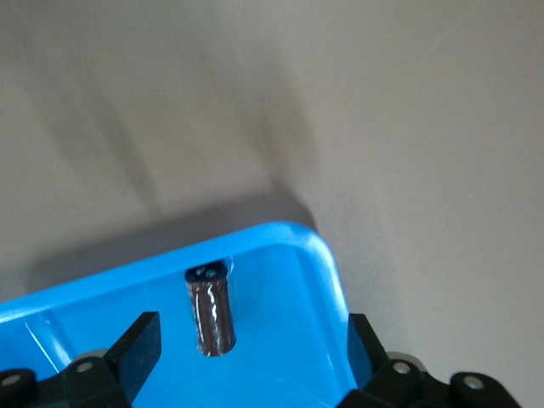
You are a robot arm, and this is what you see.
Which object, the spot at [109, 381] or the spot at [262, 82], has more distance to the camera?
a) the spot at [262, 82] b) the spot at [109, 381]
Answer: a
How far is the spot at [161, 246] from me, looking through this camera?
a) 0.11 m b) 0.24 m
Answer: b
Depth of the spot at [172, 385] from the viewer?
a) 0.48 m b) 0.28 m
Answer: b
depth of the spot at [449, 187]
a) 0.23 m b) 0.12 m c) 0.07 m
Answer: a
camera to the spot at [343, 69] distance pls
a) 0.31 m b) 0.20 m
Answer: b
Estimate the distance between the camera and the spot at [334, 293].
a) 0.13 m b) 0.35 m c) 0.08 m d) 0.22 m
Answer: d
